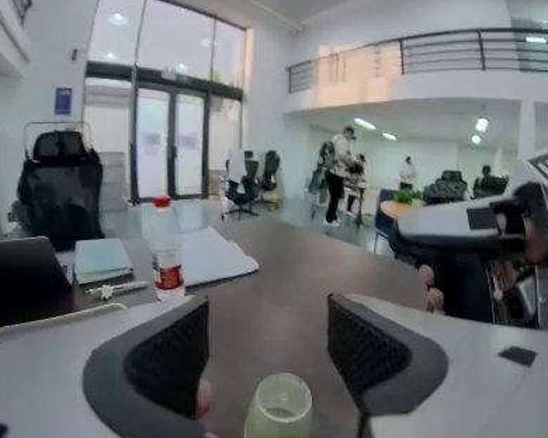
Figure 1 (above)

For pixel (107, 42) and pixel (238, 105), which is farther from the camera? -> Pixel (238, 105)
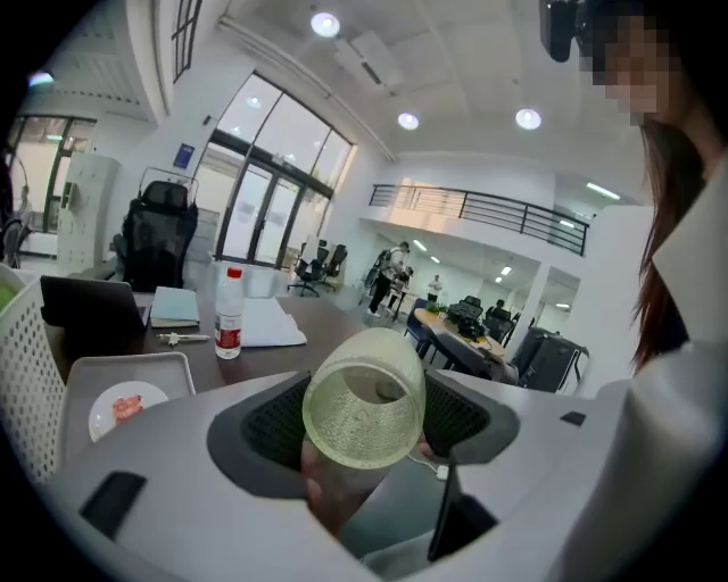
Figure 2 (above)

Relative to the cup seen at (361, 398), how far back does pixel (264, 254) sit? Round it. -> 3.8 meters
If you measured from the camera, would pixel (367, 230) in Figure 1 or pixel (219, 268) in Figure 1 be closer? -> Pixel (219, 268) in Figure 1
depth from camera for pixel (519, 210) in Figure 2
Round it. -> 2.9 meters
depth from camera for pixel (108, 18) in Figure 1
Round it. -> 2.1 meters
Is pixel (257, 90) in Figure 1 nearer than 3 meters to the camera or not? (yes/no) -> No
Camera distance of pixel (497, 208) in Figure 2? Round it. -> 3.3 meters
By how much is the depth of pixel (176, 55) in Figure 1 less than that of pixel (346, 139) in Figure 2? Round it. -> 0.9 meters
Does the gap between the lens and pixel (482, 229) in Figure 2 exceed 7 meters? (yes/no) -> No
